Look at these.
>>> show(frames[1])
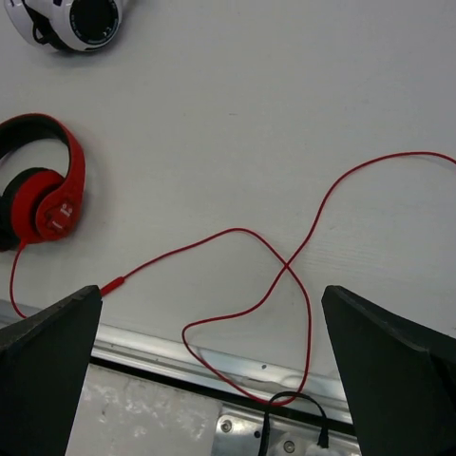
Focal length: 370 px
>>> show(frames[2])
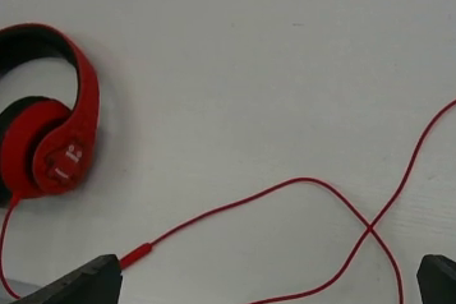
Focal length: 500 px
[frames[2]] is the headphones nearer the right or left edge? Left
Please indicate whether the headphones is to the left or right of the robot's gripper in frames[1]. Left
